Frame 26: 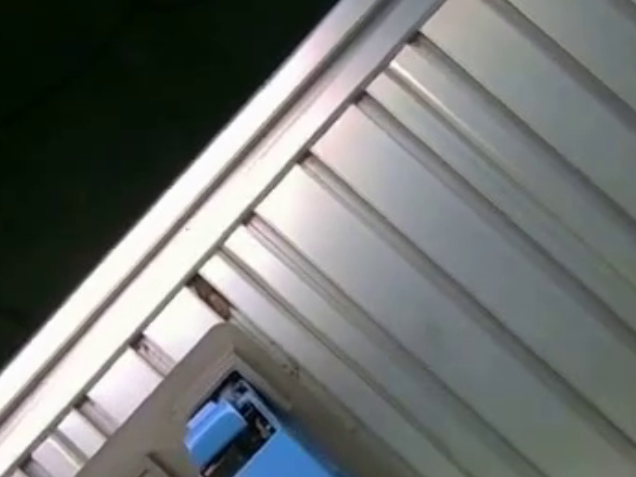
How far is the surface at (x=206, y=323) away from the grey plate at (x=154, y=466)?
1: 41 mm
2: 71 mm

2

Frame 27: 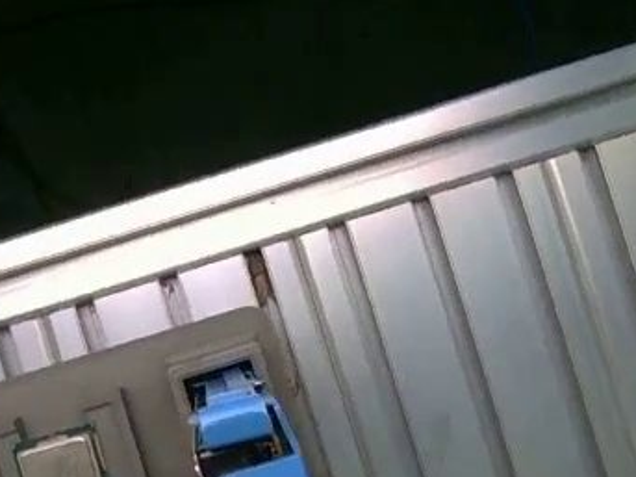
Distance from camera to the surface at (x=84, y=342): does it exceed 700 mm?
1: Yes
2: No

2

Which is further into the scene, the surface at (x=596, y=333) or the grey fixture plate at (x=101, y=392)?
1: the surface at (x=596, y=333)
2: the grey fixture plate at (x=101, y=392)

1

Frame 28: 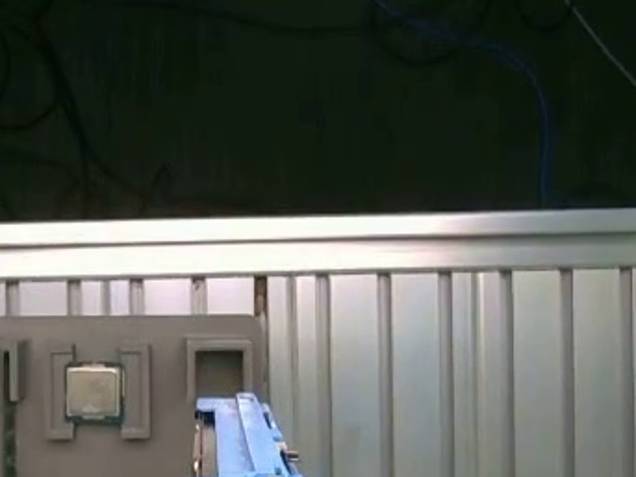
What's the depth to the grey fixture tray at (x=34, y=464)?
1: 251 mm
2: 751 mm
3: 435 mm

3

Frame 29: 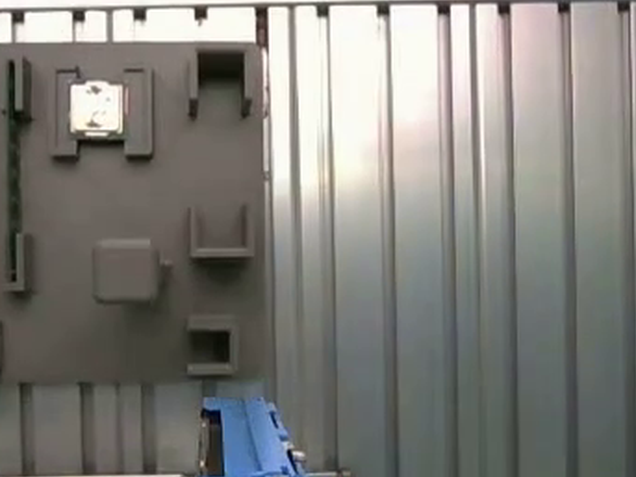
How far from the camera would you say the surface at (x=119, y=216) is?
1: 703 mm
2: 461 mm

2

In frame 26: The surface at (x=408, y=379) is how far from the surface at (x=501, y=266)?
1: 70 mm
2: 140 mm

1

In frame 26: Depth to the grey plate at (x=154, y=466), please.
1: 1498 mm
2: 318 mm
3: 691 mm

2

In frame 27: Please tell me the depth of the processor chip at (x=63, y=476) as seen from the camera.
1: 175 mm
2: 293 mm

2

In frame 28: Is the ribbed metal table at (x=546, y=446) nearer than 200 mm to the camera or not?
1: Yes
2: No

2

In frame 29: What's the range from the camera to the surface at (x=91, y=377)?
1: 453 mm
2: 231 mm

1

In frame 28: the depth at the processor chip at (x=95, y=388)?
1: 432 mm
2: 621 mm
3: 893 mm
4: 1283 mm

1

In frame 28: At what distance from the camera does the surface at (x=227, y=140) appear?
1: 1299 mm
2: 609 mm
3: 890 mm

1

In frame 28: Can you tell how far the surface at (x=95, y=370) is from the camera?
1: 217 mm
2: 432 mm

2

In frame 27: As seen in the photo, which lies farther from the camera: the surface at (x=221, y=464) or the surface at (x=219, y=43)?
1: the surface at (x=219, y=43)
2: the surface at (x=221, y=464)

1

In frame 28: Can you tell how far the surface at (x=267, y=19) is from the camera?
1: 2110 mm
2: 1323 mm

2

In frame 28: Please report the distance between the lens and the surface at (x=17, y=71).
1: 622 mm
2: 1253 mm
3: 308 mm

2

